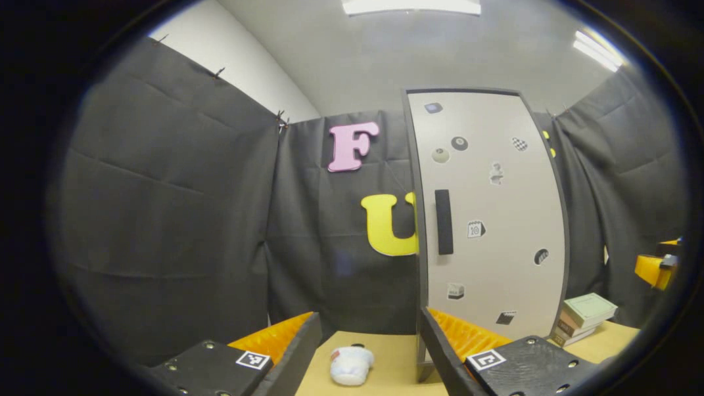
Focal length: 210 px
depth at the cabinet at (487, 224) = 390 mm
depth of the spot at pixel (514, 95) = 393 mm
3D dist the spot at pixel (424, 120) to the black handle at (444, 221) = 324 mm
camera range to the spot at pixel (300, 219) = 1193 mm
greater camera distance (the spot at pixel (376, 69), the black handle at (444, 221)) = The spot at pixel (376, 69)
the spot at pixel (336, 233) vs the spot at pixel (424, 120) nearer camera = The spot at pixel (424, 120)
